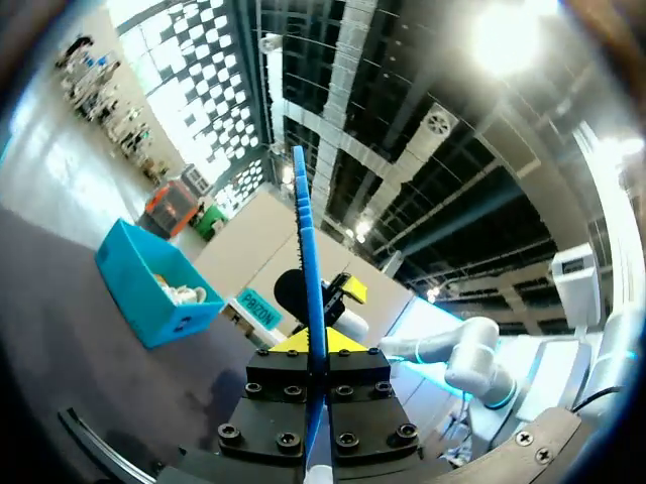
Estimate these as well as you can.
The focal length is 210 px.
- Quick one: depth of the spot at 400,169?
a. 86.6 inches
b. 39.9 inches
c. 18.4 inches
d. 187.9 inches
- d. 187.9 inches
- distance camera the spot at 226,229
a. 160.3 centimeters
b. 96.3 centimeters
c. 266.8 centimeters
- c. 266.8 centimeters
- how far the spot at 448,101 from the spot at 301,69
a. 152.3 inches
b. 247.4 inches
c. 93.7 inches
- a. 152.3 inches
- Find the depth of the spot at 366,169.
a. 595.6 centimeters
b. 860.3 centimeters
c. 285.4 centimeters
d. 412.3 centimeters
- a. 595.6 centimeters
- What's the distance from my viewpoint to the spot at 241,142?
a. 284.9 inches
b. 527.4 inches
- a. 284.9 inches
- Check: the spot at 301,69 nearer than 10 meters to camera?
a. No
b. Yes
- b. Yes
